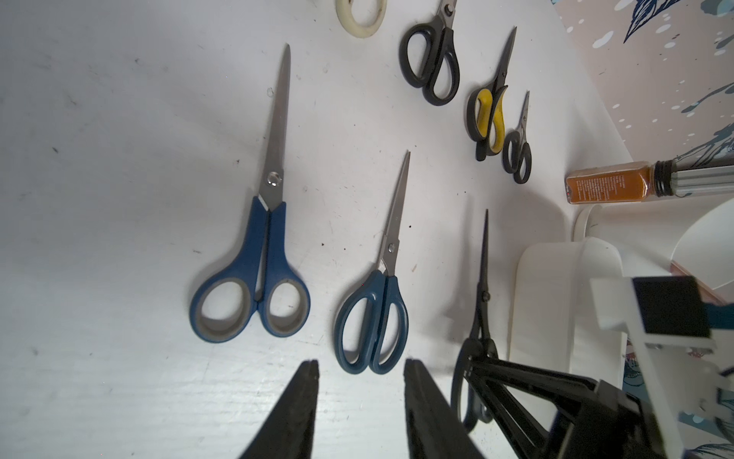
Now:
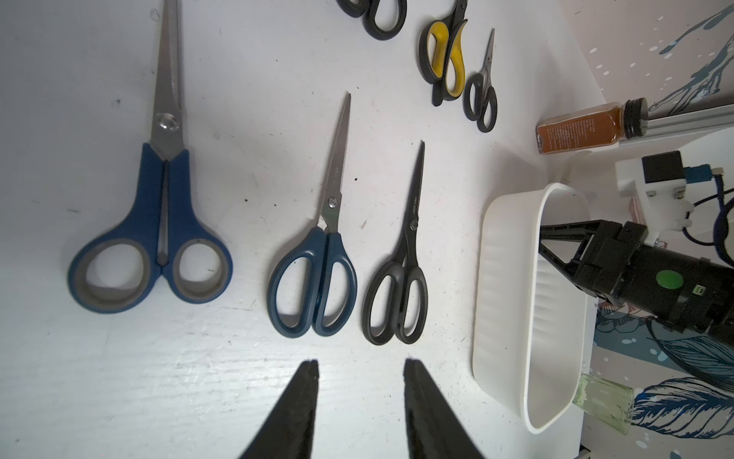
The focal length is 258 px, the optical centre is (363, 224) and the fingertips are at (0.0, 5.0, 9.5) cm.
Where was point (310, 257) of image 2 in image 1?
[371, 298]
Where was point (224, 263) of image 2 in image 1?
[304, 301]
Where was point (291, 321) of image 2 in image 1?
[351, 358]
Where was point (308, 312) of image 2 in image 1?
[367, 350]
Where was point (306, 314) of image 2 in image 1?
[365, 351]
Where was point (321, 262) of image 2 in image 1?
[381, 303]
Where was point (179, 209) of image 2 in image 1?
[275, 252]
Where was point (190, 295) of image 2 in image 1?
[276, 329]
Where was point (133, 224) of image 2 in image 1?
[240, 265]
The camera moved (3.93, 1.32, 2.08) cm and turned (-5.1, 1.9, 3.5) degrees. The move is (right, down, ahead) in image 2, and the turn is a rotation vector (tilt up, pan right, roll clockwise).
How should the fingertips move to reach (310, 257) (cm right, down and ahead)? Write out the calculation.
Match in image 1: (371, 298)
Lens distortion: small
Corrected for the turn = (371, 298) rotated by (5.1, -1.9, -3.5) degrees = (366, 273)
Shift in x = 366 - 310 = 56 px
Pixels from centre = 366 - 363 = 3 px
Depth = (focal length * move right - pixels from centre * move ahead) / shift = (258 * 3.93 - 3 * 2.08) / 56 = (1013.94 - 6.24) / 56 = 1007.7 / 56 = 18.0 cm
Right of the camera ≈ -3.6 cm
Down from the camera ≈ 2.1 cm
Offset = (right, down, depth) - fingertips = (-3.6, 2.1, 18.0) - (0.0, 5.0, 9.5) = (-3.6, -2.9, 8.5) cm
Is that point where the fingertips would close? no
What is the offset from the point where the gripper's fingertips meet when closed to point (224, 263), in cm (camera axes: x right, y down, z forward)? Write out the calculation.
Match in image 1: (304, 301)
Lens distortion: small
Corrected for the turn = (304, 301) rotated by (5.1, -1.9, -3.5) degrees = (300, 281)
Shift in x = 300 - 224 = 76 px
Pixels from centre = 300 - 363 = -63 px
Depth = (focal length * move right - pixels from centre * move ahead) / shift = (258 * 3.93 - (-63) * 2.08) / 76 = (1013.94 - (-131.04)) / 76 = 1144.98 / 76 = 15.1 cm
Right of the camera ≈ -8.2 cm
Down from the camera ≈ 2.1 cm
Offset = (right, down, depth) - fingertips = (-8.2, 2.1, 15.1) - (0.0, 5.0, 9.5) = (-8.2, -2.9, 5.6) cm
Is that point where the fingertips would close? no
